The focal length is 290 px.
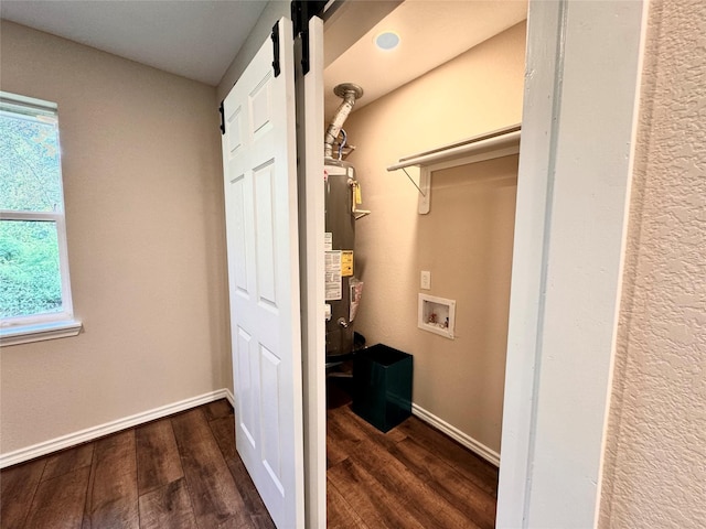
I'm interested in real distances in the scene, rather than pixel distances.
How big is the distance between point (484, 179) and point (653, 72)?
1.35 metres

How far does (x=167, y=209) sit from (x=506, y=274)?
2.17 metres

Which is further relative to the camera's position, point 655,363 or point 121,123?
point 121,123

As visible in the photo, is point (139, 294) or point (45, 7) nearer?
point (45, 7)

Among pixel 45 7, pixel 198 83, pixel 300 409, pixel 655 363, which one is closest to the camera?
pixel 655 363

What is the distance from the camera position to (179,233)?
80.4 inches

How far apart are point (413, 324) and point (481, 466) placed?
2.91ft

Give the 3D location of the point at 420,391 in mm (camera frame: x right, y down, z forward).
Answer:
(477, 897, 2047)

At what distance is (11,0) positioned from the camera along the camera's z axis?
4.40ft

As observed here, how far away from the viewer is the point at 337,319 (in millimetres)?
1986

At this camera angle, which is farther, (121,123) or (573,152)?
(121,123)

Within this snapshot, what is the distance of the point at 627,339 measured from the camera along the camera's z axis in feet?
1.27

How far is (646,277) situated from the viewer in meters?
0.37

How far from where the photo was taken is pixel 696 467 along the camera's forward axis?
0.35 metres

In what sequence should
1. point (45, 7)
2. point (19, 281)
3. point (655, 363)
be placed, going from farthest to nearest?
point (19, 281), point (45, 7), point (655, 363)

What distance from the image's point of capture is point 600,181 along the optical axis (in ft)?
1.23

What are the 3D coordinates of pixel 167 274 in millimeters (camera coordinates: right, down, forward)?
(-1288, 73, 2016)

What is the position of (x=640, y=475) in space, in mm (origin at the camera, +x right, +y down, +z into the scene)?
(383, 281, 387)

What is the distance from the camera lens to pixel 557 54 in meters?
0.41

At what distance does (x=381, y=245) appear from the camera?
2.29 metres

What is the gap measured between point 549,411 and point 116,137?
2.43 metres

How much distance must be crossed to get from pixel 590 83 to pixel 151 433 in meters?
2.59

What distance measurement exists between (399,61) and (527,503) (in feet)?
6.71
